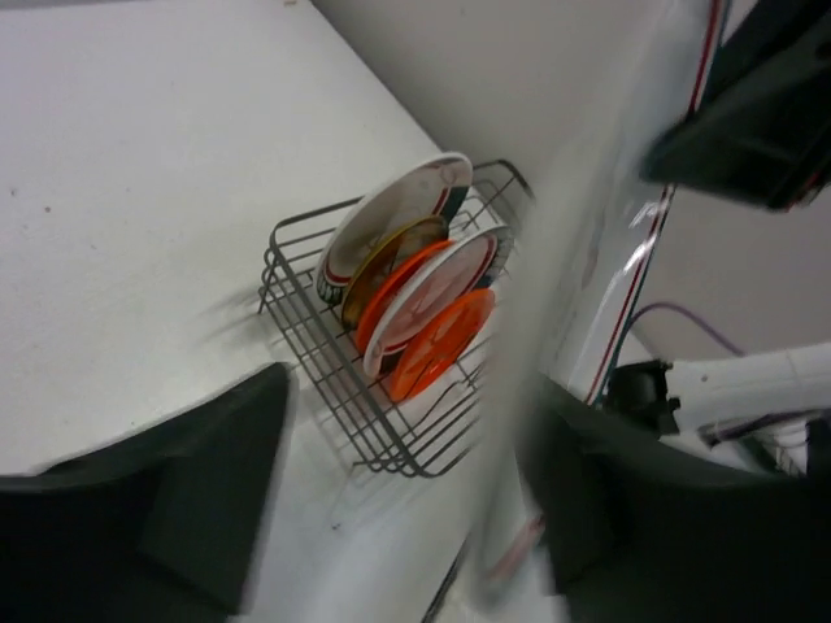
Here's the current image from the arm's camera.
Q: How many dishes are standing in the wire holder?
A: There are five dishes standing in it.
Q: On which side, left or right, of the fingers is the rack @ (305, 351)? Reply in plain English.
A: left
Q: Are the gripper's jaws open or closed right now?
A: They look open.
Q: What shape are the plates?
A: Round and fairly flat.
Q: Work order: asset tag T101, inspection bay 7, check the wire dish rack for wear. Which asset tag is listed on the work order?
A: The asset tag listed is T101.
